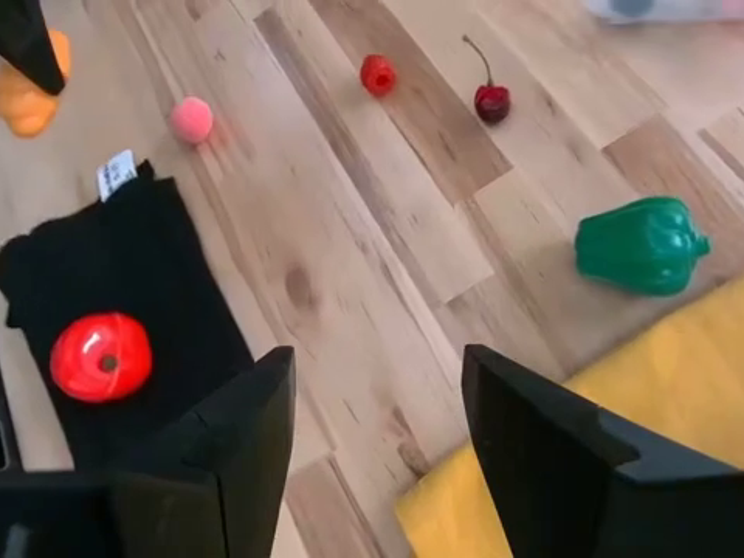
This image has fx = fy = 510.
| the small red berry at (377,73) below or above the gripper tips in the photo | Above. |
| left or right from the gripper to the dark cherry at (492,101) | Right. |
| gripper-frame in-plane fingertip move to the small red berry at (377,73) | Right by 1.5 cm, then up by 6.7 cm. |
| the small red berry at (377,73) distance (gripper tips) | 27.3 cm. |
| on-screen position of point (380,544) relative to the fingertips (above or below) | Below. |
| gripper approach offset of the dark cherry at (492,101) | 22.9 cm. |
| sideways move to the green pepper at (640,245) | Right by 13.2 cm. |
